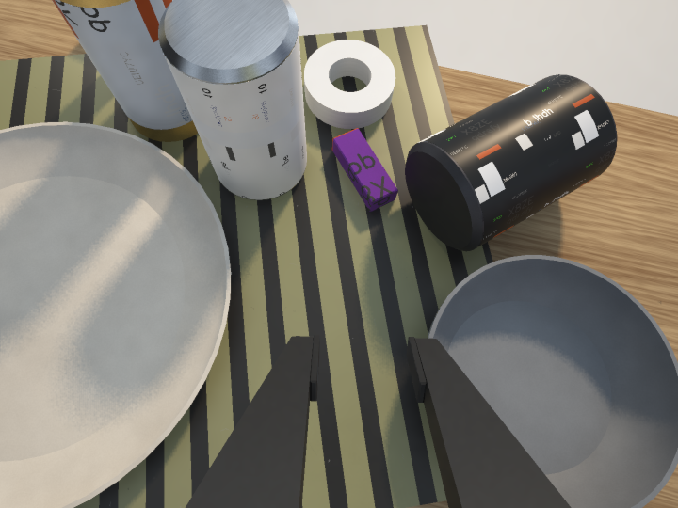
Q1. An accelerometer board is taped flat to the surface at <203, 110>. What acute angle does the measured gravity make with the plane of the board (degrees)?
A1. 0°

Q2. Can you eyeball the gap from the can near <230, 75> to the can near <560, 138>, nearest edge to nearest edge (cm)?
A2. 7 cm

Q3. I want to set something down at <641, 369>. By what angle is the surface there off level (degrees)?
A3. 61°

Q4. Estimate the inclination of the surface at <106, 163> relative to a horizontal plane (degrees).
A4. 24°

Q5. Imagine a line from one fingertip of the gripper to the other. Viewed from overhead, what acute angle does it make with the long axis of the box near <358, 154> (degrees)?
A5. 61°

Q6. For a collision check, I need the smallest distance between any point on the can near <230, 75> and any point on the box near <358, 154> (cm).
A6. 2 cm

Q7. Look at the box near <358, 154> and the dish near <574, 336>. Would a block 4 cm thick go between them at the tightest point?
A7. yes

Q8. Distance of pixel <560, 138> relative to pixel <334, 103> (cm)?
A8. 15 cm

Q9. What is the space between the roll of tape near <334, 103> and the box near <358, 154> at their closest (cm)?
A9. 1 cm

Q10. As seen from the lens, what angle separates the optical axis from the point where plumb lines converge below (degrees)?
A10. 21°

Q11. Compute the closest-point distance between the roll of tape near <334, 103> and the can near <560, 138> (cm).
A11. 5 cm

